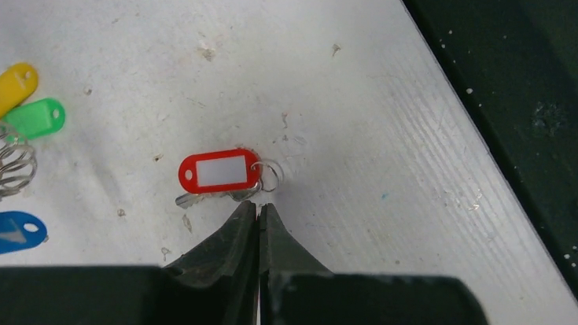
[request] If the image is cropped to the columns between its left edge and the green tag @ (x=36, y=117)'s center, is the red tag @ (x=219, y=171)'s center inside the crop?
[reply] no
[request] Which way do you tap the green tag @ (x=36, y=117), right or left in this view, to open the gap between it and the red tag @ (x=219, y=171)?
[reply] left
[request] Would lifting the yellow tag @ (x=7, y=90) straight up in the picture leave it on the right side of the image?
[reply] no
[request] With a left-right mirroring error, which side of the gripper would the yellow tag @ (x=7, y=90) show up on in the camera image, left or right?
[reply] right
